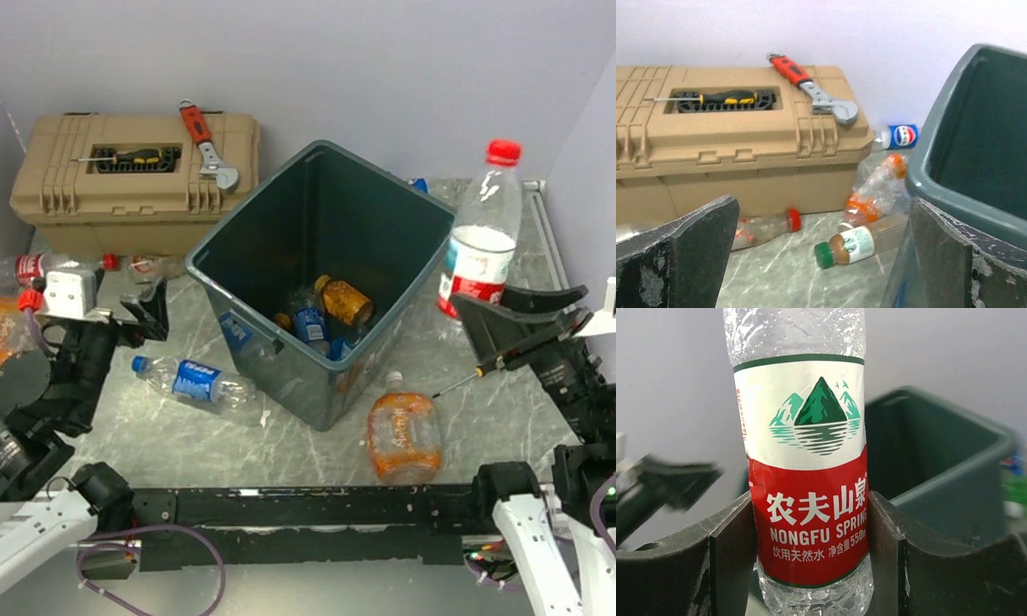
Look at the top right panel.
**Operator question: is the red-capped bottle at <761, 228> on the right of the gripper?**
no

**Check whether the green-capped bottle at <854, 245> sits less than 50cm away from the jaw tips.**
yes

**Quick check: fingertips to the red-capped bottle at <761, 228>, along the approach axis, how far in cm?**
16.8

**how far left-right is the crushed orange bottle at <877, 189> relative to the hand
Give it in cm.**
8.2 to the right

